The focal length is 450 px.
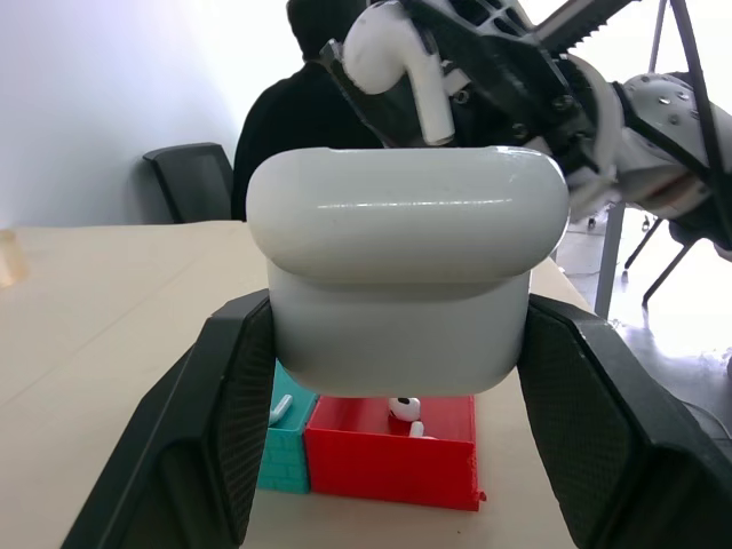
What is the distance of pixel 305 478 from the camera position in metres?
0.20

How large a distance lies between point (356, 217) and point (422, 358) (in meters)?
0.03

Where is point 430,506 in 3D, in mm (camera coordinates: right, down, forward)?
(28, 99, 193)

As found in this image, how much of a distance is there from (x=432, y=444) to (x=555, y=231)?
0.433 ft

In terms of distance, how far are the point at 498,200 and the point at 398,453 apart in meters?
0.14

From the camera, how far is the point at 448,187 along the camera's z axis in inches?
2.89

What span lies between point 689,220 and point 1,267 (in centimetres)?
66.2

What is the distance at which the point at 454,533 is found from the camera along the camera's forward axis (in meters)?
0.18

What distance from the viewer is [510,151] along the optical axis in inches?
3.03

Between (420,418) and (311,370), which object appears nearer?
(311,370)

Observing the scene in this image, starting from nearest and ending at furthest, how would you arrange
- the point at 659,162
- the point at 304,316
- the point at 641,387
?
1. the point at 641,387
2. the point at 304,316
3. the point at 659,162

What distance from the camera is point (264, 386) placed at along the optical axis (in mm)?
83

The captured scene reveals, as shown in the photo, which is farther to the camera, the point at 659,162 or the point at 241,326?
the point at 659,162

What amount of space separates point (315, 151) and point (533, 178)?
0.04m

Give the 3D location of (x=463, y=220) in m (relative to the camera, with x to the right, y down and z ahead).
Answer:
(0.016, -0.009, 0.072)

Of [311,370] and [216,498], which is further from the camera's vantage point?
[311,370]

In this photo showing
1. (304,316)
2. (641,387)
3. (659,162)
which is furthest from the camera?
(659,162)

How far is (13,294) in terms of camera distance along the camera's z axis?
0.47m

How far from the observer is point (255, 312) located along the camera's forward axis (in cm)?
8.3

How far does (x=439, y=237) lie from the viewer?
0.239ft

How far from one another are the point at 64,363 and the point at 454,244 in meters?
0.36

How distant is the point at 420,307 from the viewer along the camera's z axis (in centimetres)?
8.2

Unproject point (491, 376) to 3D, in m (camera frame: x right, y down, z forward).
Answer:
(0.024, 0.019, 0.088)
